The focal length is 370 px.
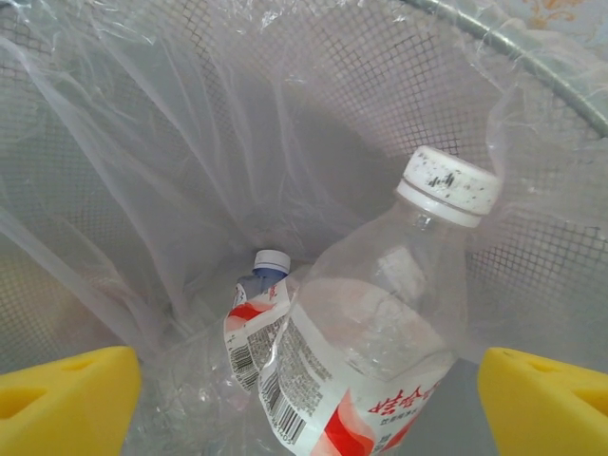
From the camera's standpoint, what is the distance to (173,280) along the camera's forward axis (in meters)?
0.287

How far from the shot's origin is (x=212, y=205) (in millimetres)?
247

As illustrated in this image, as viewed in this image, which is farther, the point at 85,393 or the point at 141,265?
the point at 141,265

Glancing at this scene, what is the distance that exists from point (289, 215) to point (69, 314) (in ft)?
0.483

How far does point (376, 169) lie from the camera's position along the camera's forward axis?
0.599 feet

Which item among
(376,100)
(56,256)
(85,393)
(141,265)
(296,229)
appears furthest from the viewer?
(296,229)

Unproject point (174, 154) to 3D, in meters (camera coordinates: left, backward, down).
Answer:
(0.068, -0.190, -0.036)

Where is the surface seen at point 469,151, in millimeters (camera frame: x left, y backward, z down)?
(-59, -134, -27)

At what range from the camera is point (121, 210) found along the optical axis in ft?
0.637

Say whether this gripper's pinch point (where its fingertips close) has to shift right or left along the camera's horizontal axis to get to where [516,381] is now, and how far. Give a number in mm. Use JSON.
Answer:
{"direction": "right", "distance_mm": 44}

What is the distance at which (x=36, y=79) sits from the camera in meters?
0.130

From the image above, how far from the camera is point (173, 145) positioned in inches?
7.27

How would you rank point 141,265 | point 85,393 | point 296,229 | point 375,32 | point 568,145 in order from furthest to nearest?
point 296,229 → point 141,265 → point 375,32 → point 568,145 → point 85,393

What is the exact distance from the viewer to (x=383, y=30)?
5.10 inches

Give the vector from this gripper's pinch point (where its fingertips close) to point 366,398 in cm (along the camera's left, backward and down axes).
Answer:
(-2.0, -3.5, 2.5)

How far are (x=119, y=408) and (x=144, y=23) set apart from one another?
125 mm

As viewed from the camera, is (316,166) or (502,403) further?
(316,166)

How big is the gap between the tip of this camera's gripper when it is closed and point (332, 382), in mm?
45

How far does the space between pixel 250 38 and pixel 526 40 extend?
0.095m

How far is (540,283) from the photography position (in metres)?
0.125

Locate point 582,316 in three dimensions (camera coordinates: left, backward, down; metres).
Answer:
(-0.082, -0.110, 0.027)

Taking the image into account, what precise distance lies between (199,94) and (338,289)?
105 mm

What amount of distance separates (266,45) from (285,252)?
0.718 ft

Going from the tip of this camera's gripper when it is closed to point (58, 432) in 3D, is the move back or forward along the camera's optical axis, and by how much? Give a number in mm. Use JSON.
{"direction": "back", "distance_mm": 28}

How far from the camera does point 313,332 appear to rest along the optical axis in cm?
14.1

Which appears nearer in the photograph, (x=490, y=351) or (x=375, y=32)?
(x=490, y=351)
